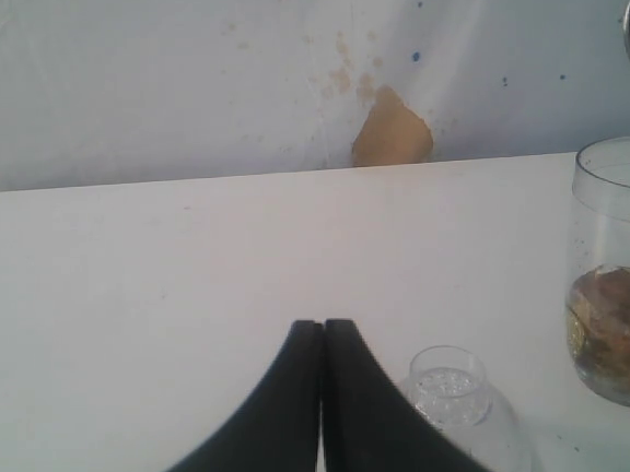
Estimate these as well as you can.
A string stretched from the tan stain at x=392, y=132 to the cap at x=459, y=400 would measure 45.1 cm.
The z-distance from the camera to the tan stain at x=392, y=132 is 68.8 cm.
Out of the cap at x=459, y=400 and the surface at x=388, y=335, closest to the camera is the cap at x=459, y=400.
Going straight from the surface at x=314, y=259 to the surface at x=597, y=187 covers 28.1 cm.
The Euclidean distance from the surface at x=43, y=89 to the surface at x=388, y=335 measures 54.3 cm.
